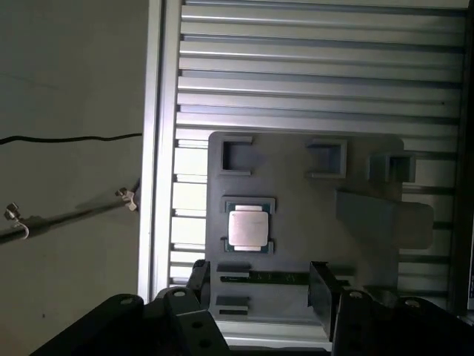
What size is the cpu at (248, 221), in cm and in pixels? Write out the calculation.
True size ~ 4.9 cm
Endpoints: (247, 250), (249, 205)
Size in the image = sqrt((249 - 247)**2 + (250 - 205)**2) = 45 px
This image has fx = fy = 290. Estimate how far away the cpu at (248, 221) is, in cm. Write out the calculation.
Distance = focal length * true size / size in the image = 290 * 4.9 / 45 = 31.6 cm
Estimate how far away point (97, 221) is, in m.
1.17
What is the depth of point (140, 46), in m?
1.15
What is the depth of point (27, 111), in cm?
116.7
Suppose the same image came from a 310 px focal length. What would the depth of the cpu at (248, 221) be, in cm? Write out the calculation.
Distance = focal length * true size / size in the image = 310 * 4.9 / 45 = 33.8 cm
